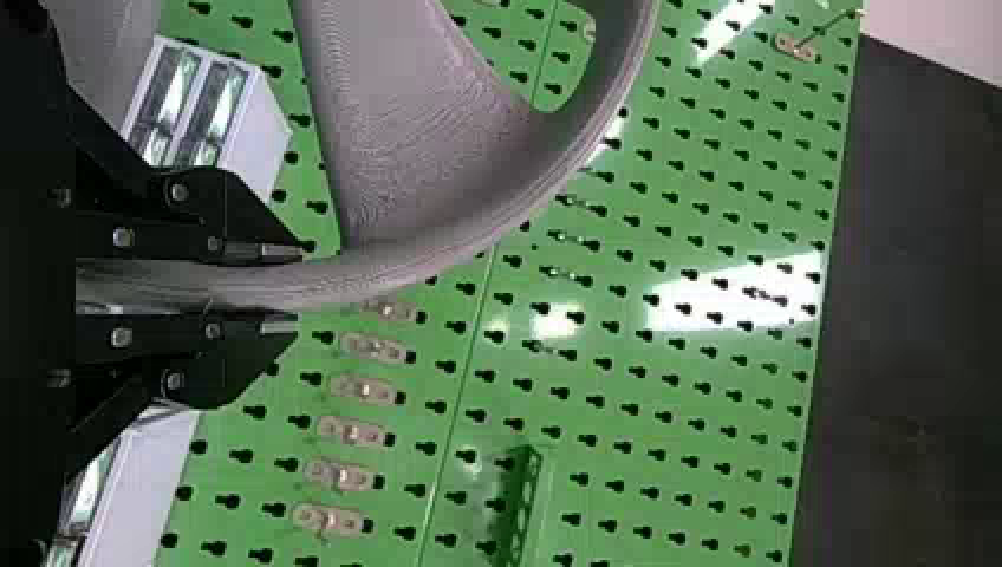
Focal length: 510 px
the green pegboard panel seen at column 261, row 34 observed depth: 62 centimeters
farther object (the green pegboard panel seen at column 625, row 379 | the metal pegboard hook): The metal pegboard hook
